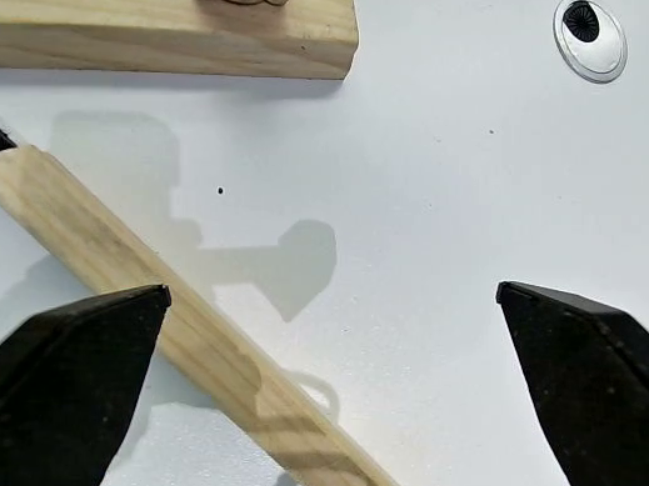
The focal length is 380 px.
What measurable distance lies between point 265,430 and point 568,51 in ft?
0.90

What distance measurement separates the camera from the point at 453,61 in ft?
0.71

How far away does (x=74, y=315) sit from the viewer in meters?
0.07

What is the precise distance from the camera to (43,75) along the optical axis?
15.7cm

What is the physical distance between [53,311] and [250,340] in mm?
97

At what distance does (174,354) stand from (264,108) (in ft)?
0.38

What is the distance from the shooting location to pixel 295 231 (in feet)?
0.57

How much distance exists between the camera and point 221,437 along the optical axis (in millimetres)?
154

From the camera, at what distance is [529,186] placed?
21.8 centimetres

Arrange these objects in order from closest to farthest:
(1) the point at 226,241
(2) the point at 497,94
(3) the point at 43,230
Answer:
1. (3) the point at 43,230
2. (1) the point at 226,241
3. (2) the point at 497,94

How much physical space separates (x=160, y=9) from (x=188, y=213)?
75 millimetres

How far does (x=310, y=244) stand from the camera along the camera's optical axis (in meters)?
0.18

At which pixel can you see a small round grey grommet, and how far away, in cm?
[587, 34], 24.9 cm

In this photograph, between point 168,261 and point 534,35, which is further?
point 534,35

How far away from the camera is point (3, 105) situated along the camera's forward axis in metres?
0.15

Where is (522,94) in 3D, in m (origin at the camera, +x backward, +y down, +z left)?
(-0.227, -0.085, -0.114)

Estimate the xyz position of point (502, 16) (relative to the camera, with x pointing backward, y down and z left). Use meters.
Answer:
(-0.233, -0.132, -0.104)

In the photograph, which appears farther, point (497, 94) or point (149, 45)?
point (497, 94)
